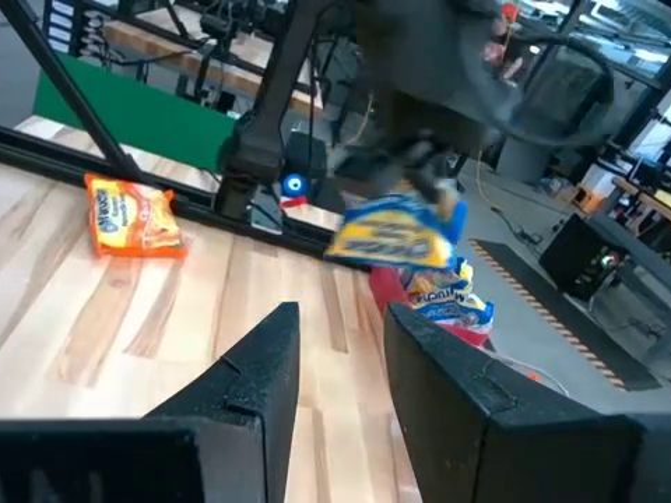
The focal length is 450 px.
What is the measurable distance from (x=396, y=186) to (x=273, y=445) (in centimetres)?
32.0

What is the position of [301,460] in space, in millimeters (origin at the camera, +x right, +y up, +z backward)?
(-32, -191, -415)

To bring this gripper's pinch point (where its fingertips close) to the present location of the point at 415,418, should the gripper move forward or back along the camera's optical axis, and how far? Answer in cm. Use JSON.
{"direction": "back", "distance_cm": 2.5}

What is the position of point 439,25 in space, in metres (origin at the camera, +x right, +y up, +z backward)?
(0.062, 0.135, -0.275)

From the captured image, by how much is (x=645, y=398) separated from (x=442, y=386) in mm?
3123

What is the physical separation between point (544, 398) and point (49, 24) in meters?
2.033

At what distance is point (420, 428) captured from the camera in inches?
3.30

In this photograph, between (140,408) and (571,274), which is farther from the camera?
(571,274)

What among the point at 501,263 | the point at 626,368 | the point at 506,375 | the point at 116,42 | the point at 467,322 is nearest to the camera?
the point at 506,375

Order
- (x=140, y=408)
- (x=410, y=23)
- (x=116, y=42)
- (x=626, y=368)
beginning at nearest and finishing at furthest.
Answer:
(x=410, y=23), (x=140, y=408), (x=116, y=42), (x=626, y=368)

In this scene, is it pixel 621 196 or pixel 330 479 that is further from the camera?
pixel 621 196

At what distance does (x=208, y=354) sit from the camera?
18.58 inches

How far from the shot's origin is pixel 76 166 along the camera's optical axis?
25.15 inches

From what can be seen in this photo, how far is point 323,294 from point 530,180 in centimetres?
566.0

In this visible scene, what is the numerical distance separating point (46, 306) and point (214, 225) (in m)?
0.285

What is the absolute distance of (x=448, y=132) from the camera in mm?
365

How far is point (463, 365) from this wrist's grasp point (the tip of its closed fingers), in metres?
0.039

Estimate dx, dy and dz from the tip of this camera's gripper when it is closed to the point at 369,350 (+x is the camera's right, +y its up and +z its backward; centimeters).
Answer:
(3.9, -10.8, -48.1)

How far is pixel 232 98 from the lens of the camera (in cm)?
164.7

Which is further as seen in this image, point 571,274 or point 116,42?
point 571,274

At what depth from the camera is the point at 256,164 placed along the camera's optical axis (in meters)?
0.629

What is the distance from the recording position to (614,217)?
3.791 metres

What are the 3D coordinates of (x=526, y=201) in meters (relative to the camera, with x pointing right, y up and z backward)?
(2.129, 0.557, -5.227)

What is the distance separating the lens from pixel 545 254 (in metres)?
3.714

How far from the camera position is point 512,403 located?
62mm

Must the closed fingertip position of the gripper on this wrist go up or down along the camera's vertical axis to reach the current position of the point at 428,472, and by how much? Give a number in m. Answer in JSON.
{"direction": "down", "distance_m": 0.021}

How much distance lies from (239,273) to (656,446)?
0.595 metres
